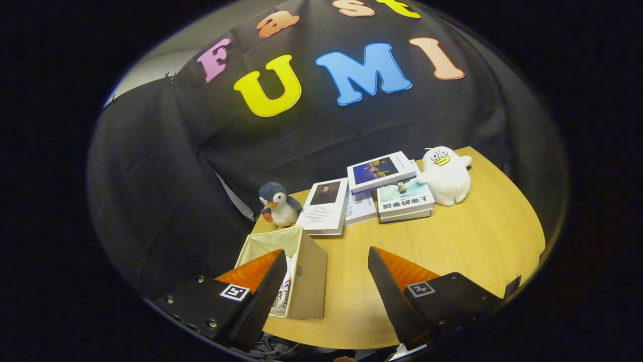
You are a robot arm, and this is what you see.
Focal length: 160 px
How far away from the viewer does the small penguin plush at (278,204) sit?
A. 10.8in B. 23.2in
B. 23.2in
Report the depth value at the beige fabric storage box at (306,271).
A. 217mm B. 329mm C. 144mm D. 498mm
B. 329mm
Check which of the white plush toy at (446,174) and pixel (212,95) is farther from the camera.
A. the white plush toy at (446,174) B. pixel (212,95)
B. pixel (212,95)
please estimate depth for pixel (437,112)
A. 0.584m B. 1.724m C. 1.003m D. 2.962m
A. 0.584m
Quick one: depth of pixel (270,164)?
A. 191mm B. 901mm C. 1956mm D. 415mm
B. 901mm
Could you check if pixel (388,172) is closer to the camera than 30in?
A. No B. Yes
B. Yes
